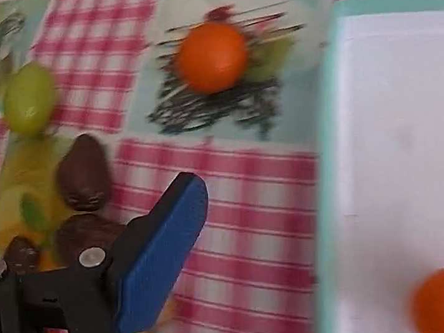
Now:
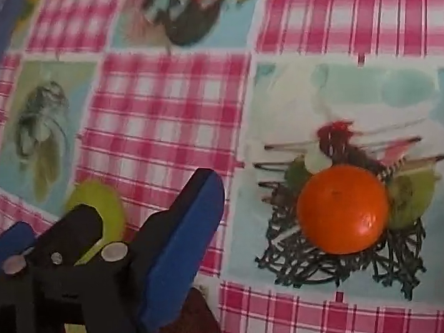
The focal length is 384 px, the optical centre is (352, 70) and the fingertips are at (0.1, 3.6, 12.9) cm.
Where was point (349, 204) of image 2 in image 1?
[210, 49]
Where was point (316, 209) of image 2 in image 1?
[187, 58]
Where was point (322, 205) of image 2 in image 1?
[191, 54]
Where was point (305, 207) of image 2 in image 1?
[180, 60]
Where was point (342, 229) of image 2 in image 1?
[203, 69]
